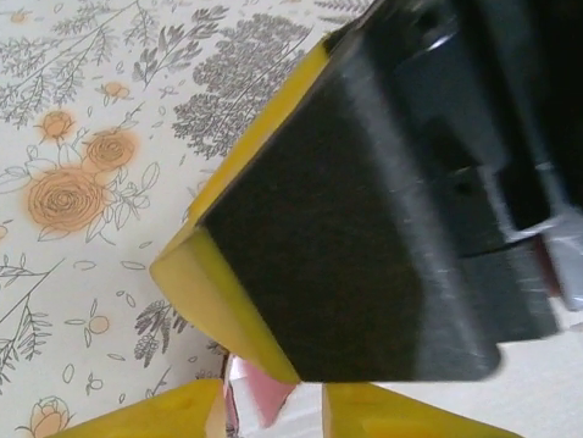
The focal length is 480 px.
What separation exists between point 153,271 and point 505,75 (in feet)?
0.242

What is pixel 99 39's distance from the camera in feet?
1.081

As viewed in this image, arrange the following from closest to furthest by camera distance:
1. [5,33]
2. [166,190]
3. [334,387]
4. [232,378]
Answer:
[334,387] < [232,378] < [166,190] < [5,33]

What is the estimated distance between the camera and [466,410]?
23.7 centimetres

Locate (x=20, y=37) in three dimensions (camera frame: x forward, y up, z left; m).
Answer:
(0.317, 0.126, 0.188)

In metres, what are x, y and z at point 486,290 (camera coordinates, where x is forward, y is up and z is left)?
(0.082, -0.012, -0.033)

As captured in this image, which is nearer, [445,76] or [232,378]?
[445,76]

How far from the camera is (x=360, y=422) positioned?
71 mm

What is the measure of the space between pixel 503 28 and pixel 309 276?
0.147 feet

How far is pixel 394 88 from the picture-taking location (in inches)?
2.74

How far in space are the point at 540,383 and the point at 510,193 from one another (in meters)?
0.217

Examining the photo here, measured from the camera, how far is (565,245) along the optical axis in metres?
0.086

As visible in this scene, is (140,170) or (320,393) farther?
(140,170)

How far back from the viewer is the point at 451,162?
0.077 meters

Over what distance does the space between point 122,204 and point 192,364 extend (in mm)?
99

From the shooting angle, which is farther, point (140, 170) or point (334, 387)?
point (140, 170)

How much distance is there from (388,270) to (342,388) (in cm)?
2.5

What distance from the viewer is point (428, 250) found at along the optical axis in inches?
2.88

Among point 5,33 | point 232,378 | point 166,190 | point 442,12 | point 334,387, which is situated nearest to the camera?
point 442,12

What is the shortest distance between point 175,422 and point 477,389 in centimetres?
21.3

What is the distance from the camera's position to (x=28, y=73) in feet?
0.988

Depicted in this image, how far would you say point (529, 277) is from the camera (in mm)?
80

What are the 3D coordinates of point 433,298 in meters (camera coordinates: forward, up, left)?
(0.076, -0.013, -0.022)
